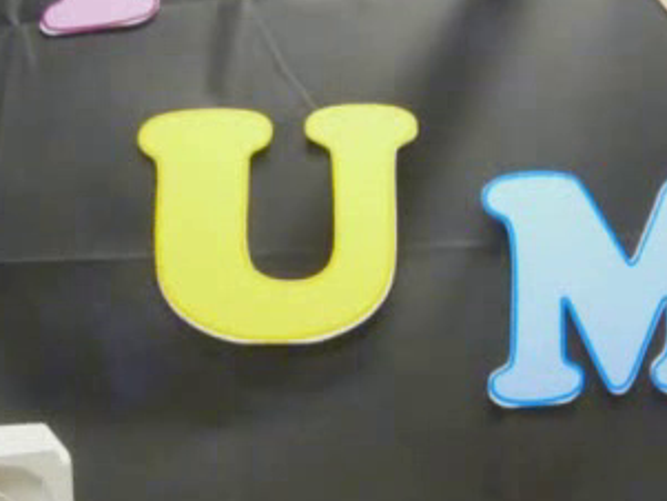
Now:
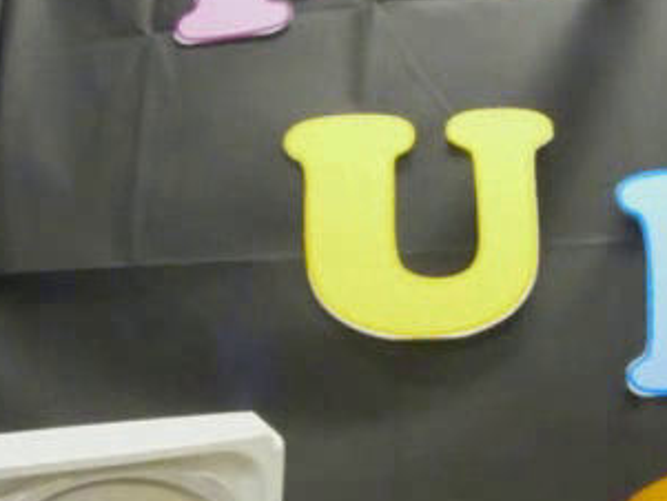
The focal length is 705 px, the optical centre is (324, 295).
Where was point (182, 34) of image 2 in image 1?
[48, 24]
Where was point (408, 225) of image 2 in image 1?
[262, 224]
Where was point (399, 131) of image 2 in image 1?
[256, 127]
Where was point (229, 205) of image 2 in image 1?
[81, 201]
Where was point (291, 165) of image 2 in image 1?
[144, 160]
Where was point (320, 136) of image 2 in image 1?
[174, 131]
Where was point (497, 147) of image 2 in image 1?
[358, 145]
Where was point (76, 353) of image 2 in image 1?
out of view
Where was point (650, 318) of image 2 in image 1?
[514, 325]
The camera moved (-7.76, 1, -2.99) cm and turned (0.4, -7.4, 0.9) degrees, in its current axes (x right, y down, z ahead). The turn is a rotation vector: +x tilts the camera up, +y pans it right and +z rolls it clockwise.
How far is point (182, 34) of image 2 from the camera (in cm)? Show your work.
In image 1: (48, 24)
Lens distortion: too large to triangulate
Estimated depth ≈ 101.2 cm
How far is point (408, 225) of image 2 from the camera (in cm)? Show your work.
In image 1: (262, 224)
Lens distortion: too large to triangulate
Estimated depth ≈ 92.0 cm
